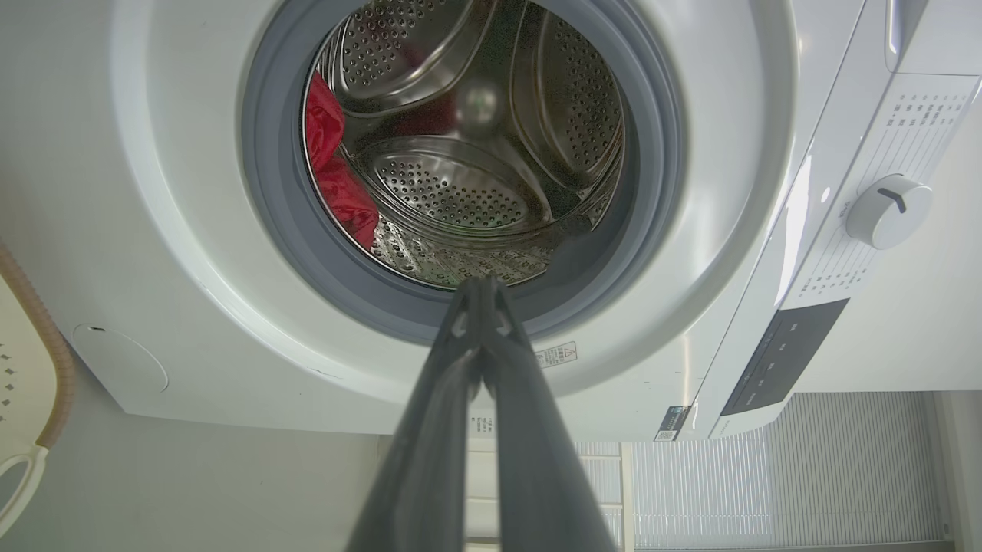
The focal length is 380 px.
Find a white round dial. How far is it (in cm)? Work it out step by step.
Pixel: (888, 211)
Opposite edges: (872, 246), (906, 177)
Apparent size = sqrt((906 - 872)**2 + (246 - 177)**2) = 77 px
Actual size ~ 5.5 cm
Depth = focal length * actual size / apparent size = 380 * 5.5 / 77 = 27.1 cm
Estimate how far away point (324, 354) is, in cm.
41.0
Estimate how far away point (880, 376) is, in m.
0.43
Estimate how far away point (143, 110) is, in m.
0.28
